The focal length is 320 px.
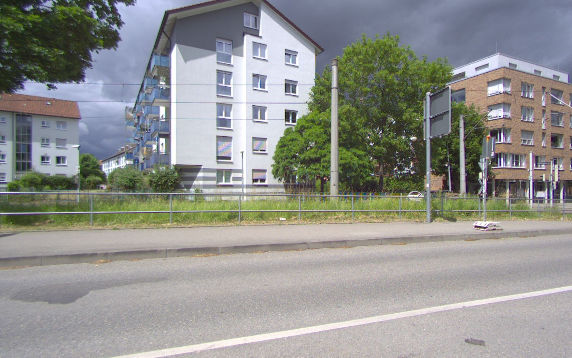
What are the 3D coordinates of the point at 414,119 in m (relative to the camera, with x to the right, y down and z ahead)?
(9.70, -4.29, 24.25)

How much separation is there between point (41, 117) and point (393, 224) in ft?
193

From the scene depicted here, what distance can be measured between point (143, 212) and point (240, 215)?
2.98 m

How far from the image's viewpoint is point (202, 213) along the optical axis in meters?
10.5

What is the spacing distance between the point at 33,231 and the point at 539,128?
167 ft

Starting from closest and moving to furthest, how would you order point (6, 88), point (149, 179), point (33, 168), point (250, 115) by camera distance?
point (6, 88) → point (149, 179) → point (250, 115) → point (33, 168)

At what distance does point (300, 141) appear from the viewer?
2428cm

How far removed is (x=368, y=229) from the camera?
8.91m

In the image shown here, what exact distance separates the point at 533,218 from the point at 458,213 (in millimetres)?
3177

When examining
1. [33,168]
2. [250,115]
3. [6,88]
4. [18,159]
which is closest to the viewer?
[6,88]

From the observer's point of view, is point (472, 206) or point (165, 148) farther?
point (165, 148)

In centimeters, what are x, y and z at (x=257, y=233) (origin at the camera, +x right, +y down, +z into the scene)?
(-70, 127, 781)

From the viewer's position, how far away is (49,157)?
1991 inches

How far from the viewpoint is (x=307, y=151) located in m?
23.8

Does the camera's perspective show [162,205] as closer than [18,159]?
Yes

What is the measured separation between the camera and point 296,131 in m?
25.8

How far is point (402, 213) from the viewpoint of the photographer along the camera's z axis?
12867 mm

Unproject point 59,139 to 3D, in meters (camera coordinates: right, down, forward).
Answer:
(-36.42, -6.11, 51.40)

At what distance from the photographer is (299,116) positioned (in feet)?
92.8

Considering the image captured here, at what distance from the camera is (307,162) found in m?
28.0

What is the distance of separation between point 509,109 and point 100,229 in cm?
4396

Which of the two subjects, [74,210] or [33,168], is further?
[33,168]

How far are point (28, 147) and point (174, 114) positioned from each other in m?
44.0
